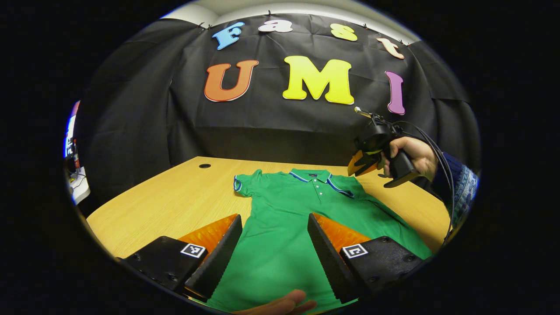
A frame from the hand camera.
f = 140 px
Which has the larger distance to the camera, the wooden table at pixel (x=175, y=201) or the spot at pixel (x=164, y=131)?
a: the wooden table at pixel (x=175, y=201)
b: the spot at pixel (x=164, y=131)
b
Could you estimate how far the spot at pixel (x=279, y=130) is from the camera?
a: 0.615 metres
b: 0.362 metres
a
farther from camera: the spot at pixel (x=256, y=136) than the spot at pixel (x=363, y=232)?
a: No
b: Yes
b
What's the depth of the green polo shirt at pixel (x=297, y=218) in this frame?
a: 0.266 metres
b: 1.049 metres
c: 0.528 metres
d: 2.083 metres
a
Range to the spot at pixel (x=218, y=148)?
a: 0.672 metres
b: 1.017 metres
a
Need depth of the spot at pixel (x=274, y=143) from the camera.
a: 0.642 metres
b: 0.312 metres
a
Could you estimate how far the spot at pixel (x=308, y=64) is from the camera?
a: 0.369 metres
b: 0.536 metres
b
